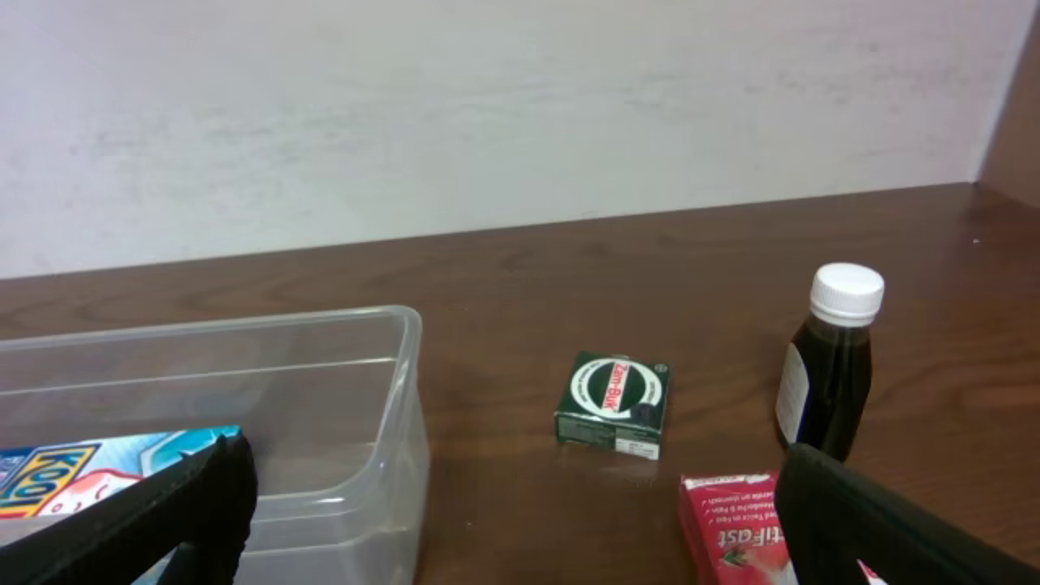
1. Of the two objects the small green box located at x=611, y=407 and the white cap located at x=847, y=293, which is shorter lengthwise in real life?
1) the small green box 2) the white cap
2)
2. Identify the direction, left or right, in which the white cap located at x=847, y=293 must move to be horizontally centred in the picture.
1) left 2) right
1)
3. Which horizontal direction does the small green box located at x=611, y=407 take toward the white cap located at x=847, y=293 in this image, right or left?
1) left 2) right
2)
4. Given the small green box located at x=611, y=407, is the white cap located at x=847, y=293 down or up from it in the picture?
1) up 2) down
1)
